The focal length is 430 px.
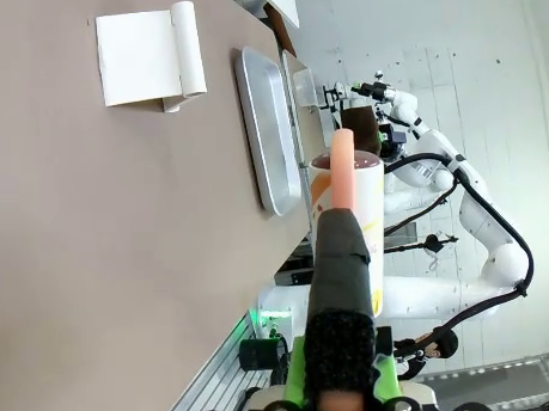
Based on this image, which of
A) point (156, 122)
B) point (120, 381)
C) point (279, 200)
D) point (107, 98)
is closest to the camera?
point (120, 381)

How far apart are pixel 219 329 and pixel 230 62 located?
19.72 inches

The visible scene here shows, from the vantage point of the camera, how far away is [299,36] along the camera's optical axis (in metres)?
3.969

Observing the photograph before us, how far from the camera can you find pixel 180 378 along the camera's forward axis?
0.472 meters

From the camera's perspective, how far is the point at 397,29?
11.911 feet

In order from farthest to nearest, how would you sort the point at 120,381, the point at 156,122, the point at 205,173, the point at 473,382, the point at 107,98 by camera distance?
the point at 473,382, the point at 205,173, the point at 156,122, the point at 107,98, the point at 120,381

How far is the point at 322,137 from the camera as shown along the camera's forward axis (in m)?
2.814

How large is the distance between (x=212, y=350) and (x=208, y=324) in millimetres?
37

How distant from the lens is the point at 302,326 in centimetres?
112.2

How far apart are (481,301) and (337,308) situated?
99.7 cm

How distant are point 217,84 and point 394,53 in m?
3.394

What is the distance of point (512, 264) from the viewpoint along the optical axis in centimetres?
95.8

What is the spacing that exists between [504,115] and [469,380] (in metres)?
2.594

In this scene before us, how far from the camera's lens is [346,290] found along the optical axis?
12.9 centimetres

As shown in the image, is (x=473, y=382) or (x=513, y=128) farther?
(x=473, y=382)

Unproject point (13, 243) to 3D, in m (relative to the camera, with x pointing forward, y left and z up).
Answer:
(0.287, 0.198, -0.027)

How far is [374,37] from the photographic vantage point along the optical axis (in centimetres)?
371.8

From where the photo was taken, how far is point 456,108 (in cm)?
358.9

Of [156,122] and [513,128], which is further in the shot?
[513,128]

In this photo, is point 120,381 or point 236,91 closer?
point 120,381

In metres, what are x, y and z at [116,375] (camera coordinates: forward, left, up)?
(0.370, 0.151, -0.158)

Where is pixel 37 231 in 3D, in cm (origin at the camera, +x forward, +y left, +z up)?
(31.4, 19.1, -1.9)

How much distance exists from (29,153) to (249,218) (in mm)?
500
